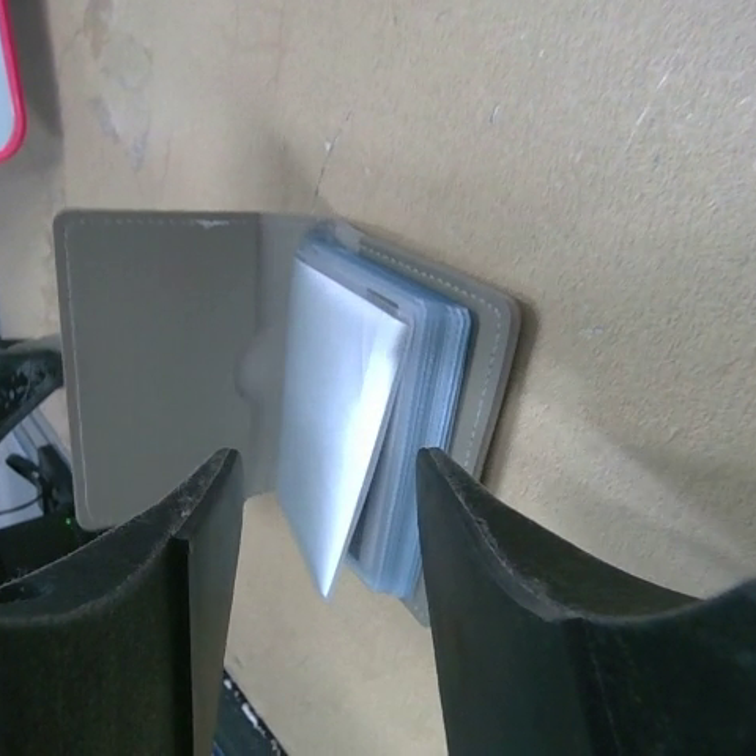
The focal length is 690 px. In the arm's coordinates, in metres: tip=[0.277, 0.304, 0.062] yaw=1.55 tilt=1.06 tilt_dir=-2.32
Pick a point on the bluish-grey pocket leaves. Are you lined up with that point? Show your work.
Bluish-grey pocket leaves: pixel (411, 410)
Spot straight below the gripper: (472, 418)
Error right in the image ≈ -0.011 m
Error up in the image ≈ 0.002 m
Image right, in the arm's axes = (cos(yaw), sin(yaw)) = (cos(1.55), sin(1.55)) = (0.021, 1.000)
Image up, in the arm's axes = (-sin(yaw), cos(yaw)) = (-1.000, 0.021)
Move = error right × image right + error up × image up = -0.011 × (0.021, 1.000) + 0.002 × (-1.000, 0.021) = (-0.002, -0.011) m
Goal = tip + move = (0.277, 0.304) + (-0.002, -0.011) = (0.275, 0.293) m
Distance to move = √((-0.002)² + (-0.011)²) = 0.011 m
Lined up (within 0.02 m)? 0.011 < 0.02, so yes
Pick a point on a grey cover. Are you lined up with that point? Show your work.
Grey cover: pixel (159, 347)
Spot straight below the gripper: (472, 418)
Error right in the image ≈ -0.091 m
Error up in the image ≈ 0.008 m
Image right, in the arm's axes = (cos(yaw), sin(yaw)) = (cos(1.55), sin(1.55)) = (0.021, 1.000)
Image up, in the arm's axes = (-sin(yaw), cos(yaw)) = (-1.000, 0.021)
Move = error right × image right + error up × image up = -0.091 × (0.021, 1.000) + 0.008 × (-1.000, 0.021) = (-0.010, -0.091) m
Goal = tip + move = (0.277, 0.304) + (-0.010, -0.091) = (0.267, 0.213) m
Distance to move = √((-0.010)² + (-0.091)²) = 0.092 m
Lined up (within 0.02 m)? 0.092 ≥ 0.02, so no
